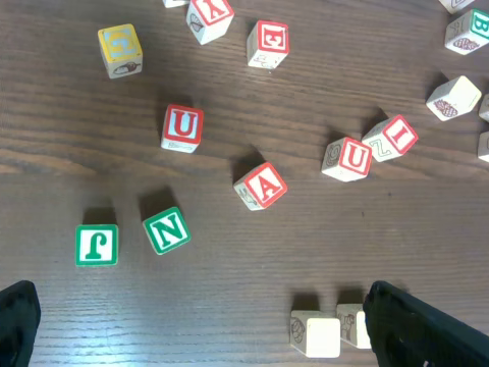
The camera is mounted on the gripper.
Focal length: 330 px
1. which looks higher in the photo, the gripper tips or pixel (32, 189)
Pixel (32, 189).
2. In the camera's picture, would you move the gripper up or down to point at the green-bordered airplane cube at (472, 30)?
Up.
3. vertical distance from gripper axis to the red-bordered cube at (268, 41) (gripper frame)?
0.056 m up.
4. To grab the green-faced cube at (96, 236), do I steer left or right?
Left.
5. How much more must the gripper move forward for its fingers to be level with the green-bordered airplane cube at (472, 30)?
0.317 m.
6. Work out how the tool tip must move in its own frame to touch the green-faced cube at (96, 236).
0.077 m left / 0.073 m down / 0.135 m forward.
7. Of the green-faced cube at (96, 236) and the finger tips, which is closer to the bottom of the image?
The finger tips.
